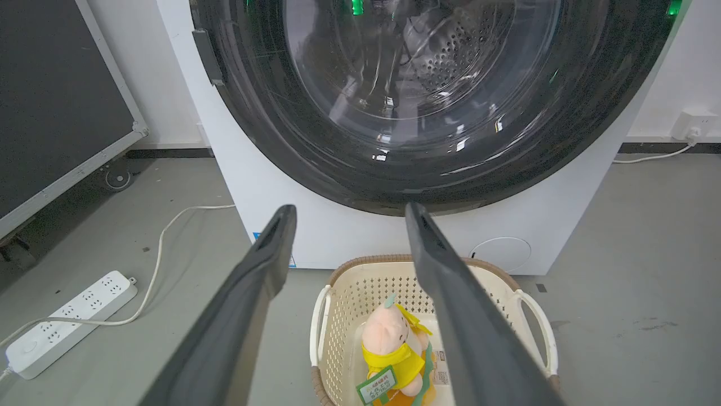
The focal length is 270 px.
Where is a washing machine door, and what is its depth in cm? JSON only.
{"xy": [270, 124], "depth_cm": 36.1}
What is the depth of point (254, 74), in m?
0.334
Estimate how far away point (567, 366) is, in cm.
44.6
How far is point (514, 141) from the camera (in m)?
0.338
